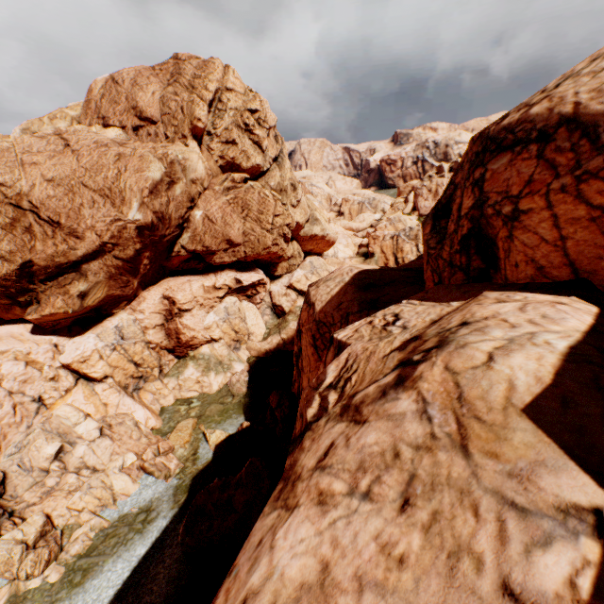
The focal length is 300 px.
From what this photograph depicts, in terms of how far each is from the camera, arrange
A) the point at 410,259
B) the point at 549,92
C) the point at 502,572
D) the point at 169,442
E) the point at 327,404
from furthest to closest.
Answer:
the point at 410,259 > the point at 169,442 > the point at 549,92 > the point at 327,404 > the point at 502,572

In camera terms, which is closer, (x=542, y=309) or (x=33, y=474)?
(x=542, y=309)

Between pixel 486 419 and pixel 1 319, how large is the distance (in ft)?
129

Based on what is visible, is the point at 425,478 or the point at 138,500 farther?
the point at 138,500

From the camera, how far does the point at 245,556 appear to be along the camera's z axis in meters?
4.92

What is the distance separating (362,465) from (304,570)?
5.32 feet

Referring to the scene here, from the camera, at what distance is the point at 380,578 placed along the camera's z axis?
3.71 metres

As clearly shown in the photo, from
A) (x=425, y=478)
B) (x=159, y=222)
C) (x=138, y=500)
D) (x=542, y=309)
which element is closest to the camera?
(x=425, y=478)

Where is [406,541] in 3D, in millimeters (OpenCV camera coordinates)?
(1339, 3071, 3877)

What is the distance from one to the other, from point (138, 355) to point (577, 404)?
33178mm

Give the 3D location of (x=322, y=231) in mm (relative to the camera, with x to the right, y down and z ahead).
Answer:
(2914, -10098, 43375)

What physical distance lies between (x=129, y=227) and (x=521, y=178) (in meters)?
27.0

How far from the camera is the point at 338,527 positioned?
443 centimetres

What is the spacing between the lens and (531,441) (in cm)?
403

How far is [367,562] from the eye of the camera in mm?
3900

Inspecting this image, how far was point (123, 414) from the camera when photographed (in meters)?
26.7

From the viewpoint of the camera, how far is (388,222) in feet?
182

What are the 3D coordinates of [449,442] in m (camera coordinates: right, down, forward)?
(2.25, 2.13, 4.59)

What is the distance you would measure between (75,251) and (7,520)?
1850 centimetres

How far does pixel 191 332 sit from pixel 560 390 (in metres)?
32.7

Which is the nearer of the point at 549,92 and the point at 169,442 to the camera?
the point at 549,92

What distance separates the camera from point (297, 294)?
42.9 m

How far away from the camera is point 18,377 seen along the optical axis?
24281 millimetres
